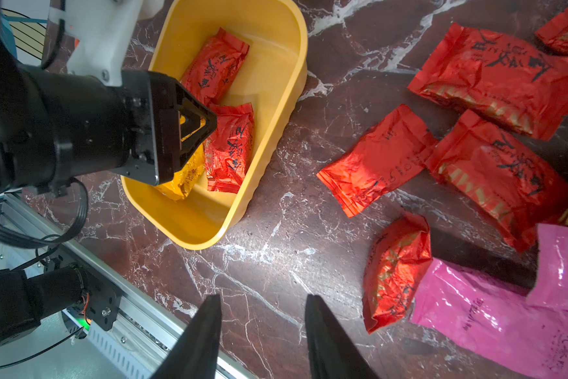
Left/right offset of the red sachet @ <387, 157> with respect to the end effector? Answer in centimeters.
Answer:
right 11.2 cm
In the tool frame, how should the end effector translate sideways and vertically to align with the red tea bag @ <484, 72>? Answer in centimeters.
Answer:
right 16.8 cm, up 8.2 cm
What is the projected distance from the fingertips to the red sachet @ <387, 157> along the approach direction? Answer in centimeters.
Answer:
about 12.4 cm
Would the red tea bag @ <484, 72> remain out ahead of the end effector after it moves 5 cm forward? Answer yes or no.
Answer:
yes
